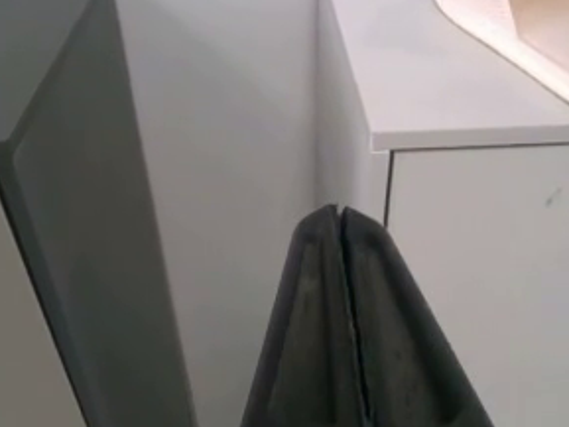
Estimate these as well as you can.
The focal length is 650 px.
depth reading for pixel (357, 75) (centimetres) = 30.7
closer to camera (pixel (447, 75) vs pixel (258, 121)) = pixel (447, 75)
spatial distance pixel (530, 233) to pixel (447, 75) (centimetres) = 8.3
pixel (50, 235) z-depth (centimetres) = 32.8
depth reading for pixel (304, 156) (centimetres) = 58.4
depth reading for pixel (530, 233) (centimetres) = 29.8
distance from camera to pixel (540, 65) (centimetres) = 28.7
